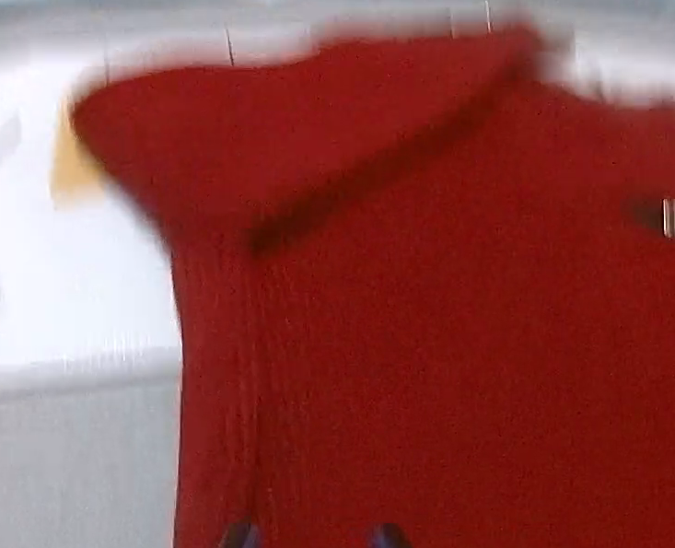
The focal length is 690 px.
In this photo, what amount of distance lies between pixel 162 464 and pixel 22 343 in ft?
0.310

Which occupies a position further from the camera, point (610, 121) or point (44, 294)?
point (610, 121)

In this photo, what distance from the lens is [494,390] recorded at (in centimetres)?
28.1

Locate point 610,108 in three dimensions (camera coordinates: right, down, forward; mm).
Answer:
(201, -128, 472)

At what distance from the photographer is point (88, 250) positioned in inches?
13.26

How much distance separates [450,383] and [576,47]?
1.426 feet

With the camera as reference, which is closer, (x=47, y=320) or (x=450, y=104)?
(x=47, y=320)

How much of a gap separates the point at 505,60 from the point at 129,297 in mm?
327

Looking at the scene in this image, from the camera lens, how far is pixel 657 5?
724 mm

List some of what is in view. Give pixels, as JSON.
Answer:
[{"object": "red ribbed sweater", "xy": [524, 356]}]

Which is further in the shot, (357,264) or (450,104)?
(450,104)

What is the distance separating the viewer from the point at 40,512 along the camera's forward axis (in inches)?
9.25

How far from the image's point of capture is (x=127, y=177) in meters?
0.333

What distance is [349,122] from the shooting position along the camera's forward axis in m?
0.380

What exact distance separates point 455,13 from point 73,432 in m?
0.508

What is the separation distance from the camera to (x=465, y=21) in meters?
0.568

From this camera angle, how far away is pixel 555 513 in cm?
24.0

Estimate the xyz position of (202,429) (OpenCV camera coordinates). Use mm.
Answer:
(-52, 59, 254)
